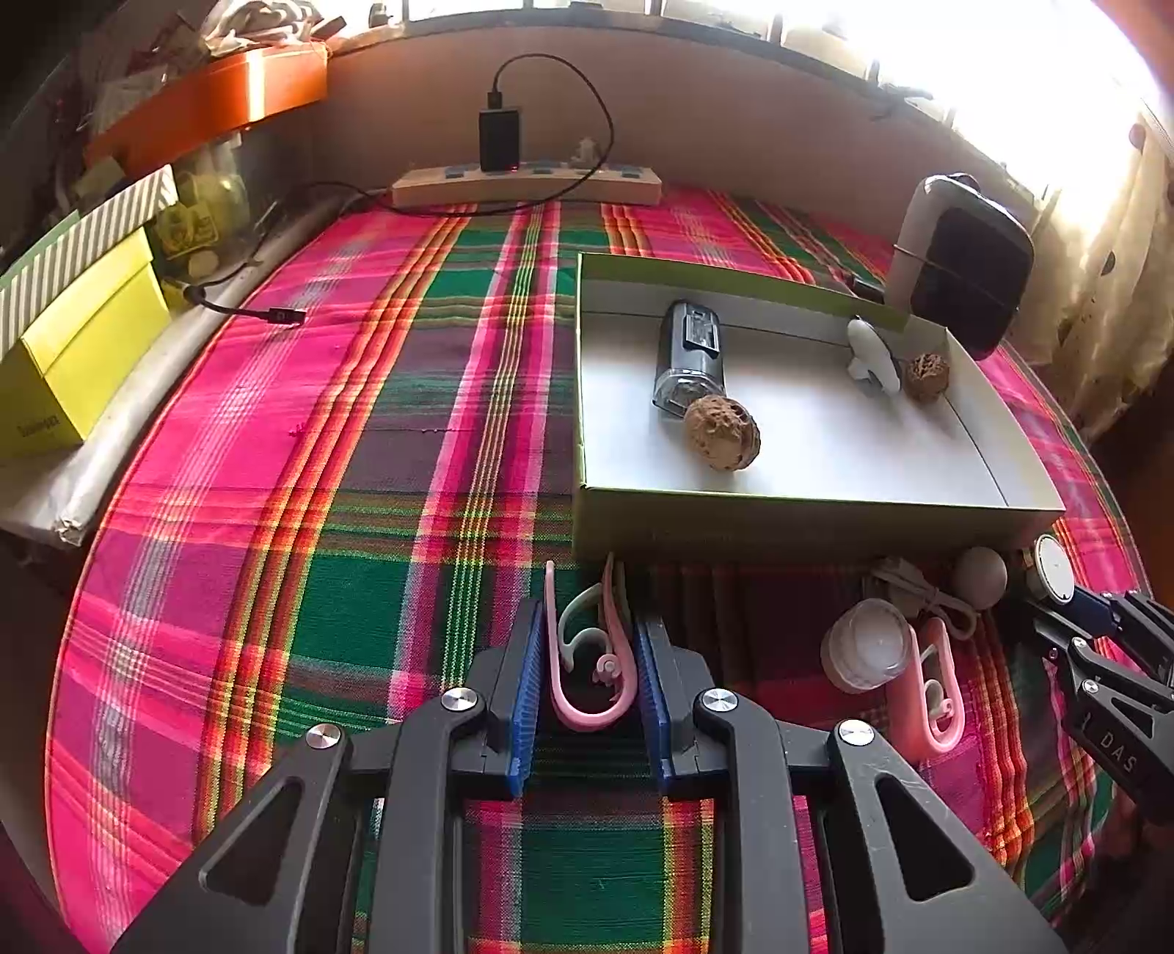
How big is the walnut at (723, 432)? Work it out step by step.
Physical size ≈ 2.8 cm
Opposite edges: (700, 398), (746, 465)
Apparent size = √((746 − 700)² + (465 − 398)²) = 81 px
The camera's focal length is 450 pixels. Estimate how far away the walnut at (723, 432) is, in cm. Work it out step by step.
Depth = focal length × physical size / apparent size = 450 × 2.8 / 81 = 15.6 cm
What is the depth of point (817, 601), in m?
0.137
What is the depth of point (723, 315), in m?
0.221
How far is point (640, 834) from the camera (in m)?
0.094
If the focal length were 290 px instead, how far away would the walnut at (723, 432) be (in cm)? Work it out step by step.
Depth = focal length × physical size / apparent size = 290 × 2.8 / 81 = 10.0 cm
